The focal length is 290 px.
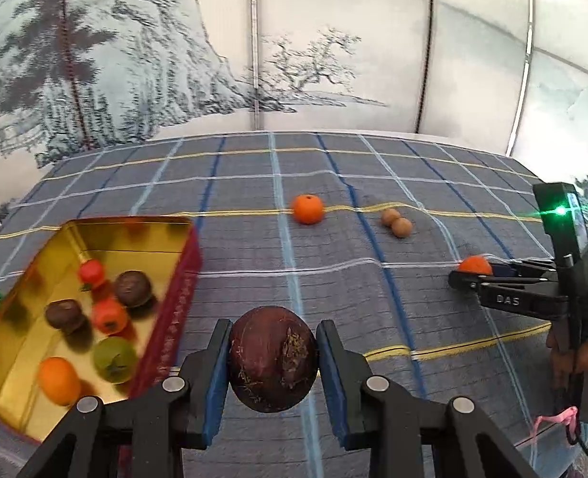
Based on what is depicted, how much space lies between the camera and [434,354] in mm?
221

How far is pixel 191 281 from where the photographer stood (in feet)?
0.86

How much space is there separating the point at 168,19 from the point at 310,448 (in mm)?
847

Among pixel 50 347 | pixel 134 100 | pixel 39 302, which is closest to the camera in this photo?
pixel 50 347

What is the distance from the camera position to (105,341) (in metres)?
0.18

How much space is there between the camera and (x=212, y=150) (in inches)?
22.16

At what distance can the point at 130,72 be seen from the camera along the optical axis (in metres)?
0.59

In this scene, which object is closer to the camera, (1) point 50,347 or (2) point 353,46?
(1) point 50,347

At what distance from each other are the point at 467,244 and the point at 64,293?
48.8 cm

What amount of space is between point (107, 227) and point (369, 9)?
2.645 ft

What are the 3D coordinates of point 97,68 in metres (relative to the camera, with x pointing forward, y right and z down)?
(0.544, -0.499, -0.454)

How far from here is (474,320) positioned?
249 mm

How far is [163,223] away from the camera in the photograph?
285mm

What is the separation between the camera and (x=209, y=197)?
410mm

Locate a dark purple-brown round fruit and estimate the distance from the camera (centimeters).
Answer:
(273, 366), 9.1 centimeters

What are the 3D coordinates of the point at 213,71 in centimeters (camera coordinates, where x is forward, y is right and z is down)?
(66.0, -20.2, -44.1)

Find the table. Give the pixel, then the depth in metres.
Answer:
(421,195), 0.440 metres

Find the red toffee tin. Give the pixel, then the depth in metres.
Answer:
(178, 305), 0.227 metres

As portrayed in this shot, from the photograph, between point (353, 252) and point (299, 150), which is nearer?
point (353, 252)

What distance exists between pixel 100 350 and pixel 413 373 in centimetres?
24.5

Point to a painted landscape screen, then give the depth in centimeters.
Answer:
[134,62], 57.6 centimeters
